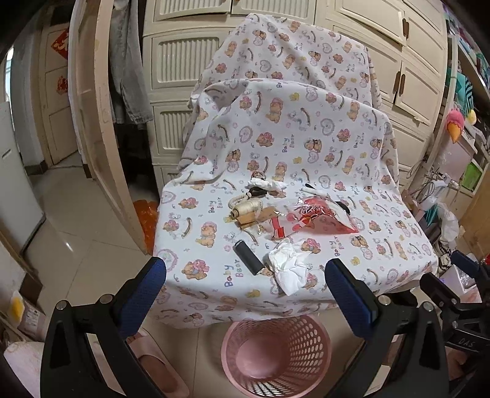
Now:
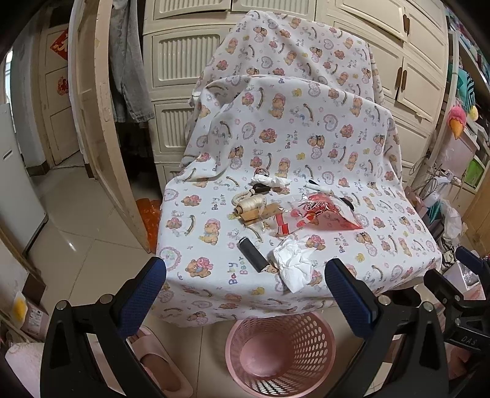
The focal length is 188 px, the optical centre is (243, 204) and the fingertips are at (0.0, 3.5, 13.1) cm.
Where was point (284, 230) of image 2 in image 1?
[280, 234]
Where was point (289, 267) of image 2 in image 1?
[285, 270]
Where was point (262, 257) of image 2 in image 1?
[257, 260]
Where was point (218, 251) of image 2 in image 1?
[214, 253]
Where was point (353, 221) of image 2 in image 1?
[349, 224]
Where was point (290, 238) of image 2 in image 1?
[285, 241]
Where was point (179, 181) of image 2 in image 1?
[177, 184]
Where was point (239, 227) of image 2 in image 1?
[235, 231]
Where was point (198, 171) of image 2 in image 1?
[196, 174]
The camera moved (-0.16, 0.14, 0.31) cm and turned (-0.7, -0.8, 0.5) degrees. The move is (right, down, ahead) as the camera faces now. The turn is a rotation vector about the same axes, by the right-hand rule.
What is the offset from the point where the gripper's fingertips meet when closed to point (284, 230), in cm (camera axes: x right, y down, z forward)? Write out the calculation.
Same point in image 1: (280, 234)
Lens distortion: small
With the camera's turn undone = (280, 234) rotated by (0.7, 0.8, -0.5) degrees = (283, 231)
Parallax in x = 283 − 284 = -1 px, too small to triangulate
Estimated depth ≈ 26.0 cm
Right of the camera ≈ 5.8 cm
Down from the camera ≈ 3.8 cm
Offset = (right, down, depth) − fingertips = (5.8, 3.8, 26.0) − (0.0, 3.5, 13.1) = (5.8, 0.3, 12.9) cm
Between the fingers? no
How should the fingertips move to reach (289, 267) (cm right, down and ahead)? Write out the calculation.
Same point in image 1: (285, 270)
Lens distortion: small
With the camera's turn undone = (285, 270) rotated by (0.7, 0.8, -0.5) degrees = (288, 267)
Parallax in x = 288 − 289 = -1 px, too small to triangulate
Estimated depth ≈ 21.3 cm
Right of the camera ≈ 5.5 cm
Down from the camera ≈ 7.6 cm
Offset = (right, down, depth) − fingertips = (5.5, 7.6, 21.3) − (0.0, 3.5, 13.1) = (5.5, 4.1, 8.2) cm
Between the fingers? no
